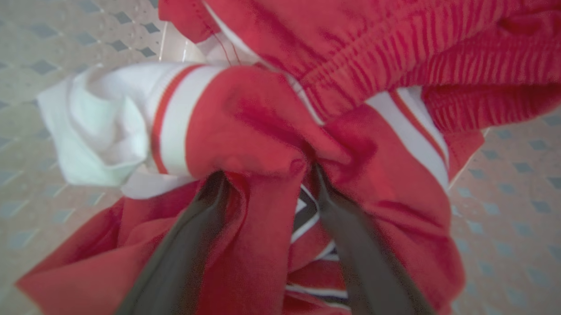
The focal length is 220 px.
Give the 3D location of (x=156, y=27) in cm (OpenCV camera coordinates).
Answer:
(-7.3, -7.7, 12.7)

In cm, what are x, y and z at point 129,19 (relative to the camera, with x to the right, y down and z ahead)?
(-8.0, -7.3, 11.2)

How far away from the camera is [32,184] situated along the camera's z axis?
91 mm

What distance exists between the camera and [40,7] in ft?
0.25

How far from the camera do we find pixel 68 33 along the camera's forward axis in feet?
0.29

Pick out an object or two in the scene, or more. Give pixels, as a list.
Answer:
- jersey (243,114)

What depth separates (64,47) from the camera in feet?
0.29

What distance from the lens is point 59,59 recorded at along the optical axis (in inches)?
3.51

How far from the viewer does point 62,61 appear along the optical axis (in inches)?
3.56

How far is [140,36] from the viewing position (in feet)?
0.40

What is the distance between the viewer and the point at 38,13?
0.248ft
